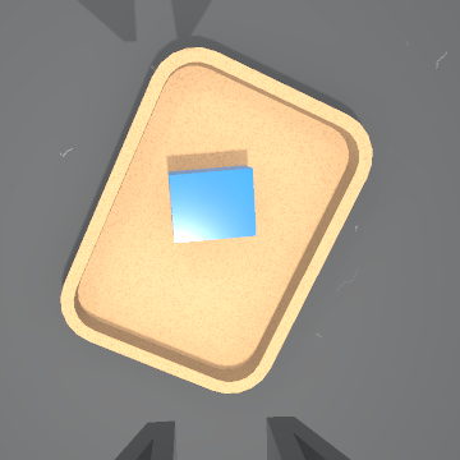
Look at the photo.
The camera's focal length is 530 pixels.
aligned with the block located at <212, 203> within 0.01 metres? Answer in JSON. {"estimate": false}
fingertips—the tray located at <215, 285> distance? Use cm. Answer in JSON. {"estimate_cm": 24.2}
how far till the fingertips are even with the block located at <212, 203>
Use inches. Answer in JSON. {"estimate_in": 8.3}
